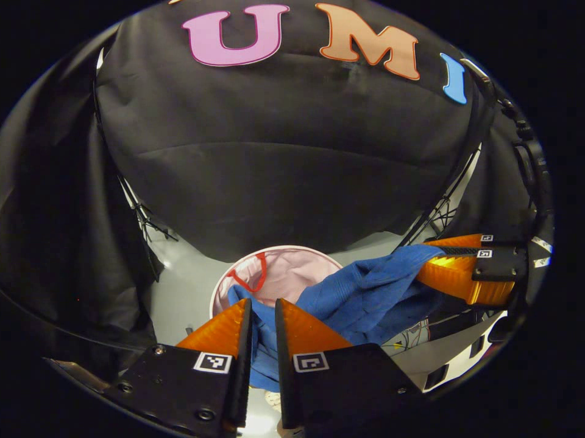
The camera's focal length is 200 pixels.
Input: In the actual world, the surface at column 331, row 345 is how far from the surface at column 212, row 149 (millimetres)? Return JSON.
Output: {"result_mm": 505}
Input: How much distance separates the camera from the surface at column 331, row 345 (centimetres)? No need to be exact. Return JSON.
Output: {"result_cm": 9}
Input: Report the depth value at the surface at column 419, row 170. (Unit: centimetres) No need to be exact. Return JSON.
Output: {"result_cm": 56}
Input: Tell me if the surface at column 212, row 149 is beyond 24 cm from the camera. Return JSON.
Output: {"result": true}
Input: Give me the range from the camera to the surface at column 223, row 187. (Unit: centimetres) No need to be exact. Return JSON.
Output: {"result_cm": 53}
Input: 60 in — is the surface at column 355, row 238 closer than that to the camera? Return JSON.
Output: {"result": true}
